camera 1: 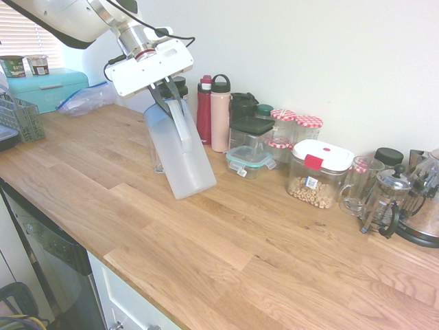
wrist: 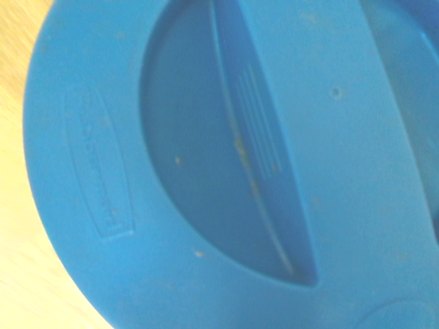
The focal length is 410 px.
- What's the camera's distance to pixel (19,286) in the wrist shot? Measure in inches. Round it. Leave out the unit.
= 16
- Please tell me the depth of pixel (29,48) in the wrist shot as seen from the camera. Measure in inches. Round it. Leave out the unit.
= 11
